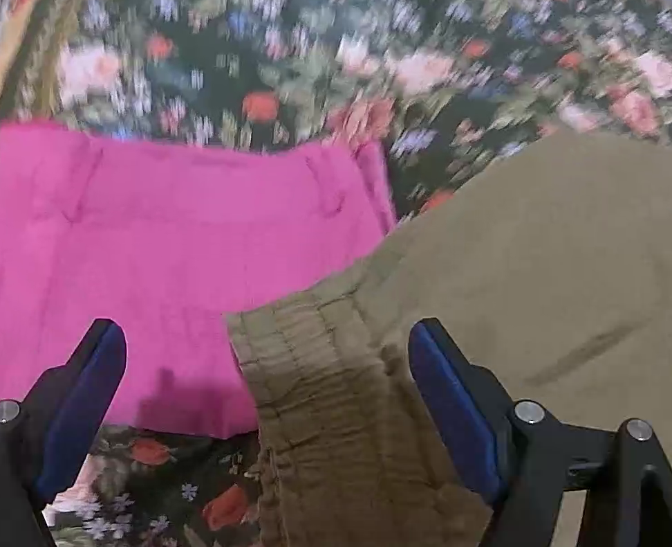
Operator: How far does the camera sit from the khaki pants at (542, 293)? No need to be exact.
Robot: 14 centimetres.
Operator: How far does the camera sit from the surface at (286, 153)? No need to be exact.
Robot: 27 centimetres.
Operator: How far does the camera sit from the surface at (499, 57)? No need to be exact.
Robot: 30 centimetres.
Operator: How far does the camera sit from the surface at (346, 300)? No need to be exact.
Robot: 16 centimetres.
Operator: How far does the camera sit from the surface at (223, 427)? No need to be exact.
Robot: 21 centimetres.
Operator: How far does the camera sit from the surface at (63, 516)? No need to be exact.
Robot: 15 centimetres.
